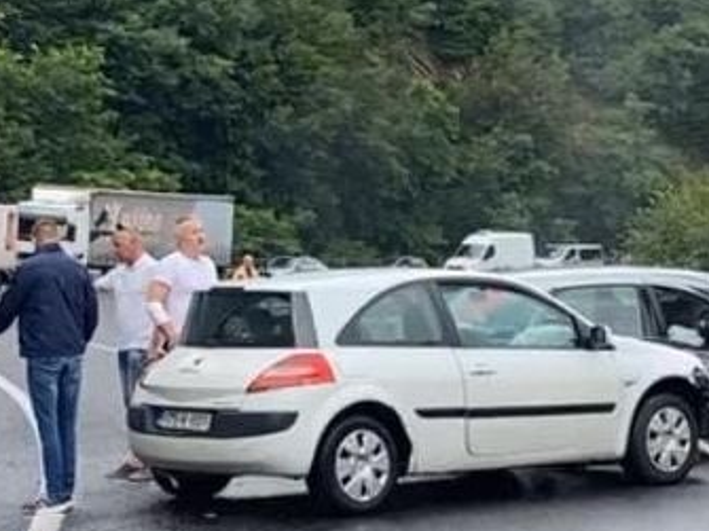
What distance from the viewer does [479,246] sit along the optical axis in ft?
177

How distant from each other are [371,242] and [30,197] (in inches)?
764

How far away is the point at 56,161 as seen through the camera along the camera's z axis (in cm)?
6964

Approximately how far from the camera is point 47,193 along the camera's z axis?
184 ft

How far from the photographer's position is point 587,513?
1219cm

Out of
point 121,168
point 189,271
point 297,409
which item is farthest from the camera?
point 121,168

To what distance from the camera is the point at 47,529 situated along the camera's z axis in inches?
444

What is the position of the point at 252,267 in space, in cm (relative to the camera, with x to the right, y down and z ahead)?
(-96, 2, 1798)

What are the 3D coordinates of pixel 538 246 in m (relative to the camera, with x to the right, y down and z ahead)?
(7.03, -0.73, 74.23)

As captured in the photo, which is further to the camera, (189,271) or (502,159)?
(502,159)

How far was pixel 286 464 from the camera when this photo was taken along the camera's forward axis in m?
11.6

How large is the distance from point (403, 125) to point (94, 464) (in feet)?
205

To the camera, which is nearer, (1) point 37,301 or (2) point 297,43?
(1) point 37,301

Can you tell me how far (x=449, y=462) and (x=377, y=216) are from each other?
64881mm

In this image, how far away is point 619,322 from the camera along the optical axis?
15291 millimetres

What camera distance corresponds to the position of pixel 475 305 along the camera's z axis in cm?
1290

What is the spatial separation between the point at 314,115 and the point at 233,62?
3.84 m

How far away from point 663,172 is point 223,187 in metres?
18.8

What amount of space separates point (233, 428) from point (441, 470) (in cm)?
149

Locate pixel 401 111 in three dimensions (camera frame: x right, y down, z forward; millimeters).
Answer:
(1841, -6185, 76945)

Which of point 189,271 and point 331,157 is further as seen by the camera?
point 331,157

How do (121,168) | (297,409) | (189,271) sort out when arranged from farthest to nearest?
1. (121,168)
2. (189,271)
3. (297,409)

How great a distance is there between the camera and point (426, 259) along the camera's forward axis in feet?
246
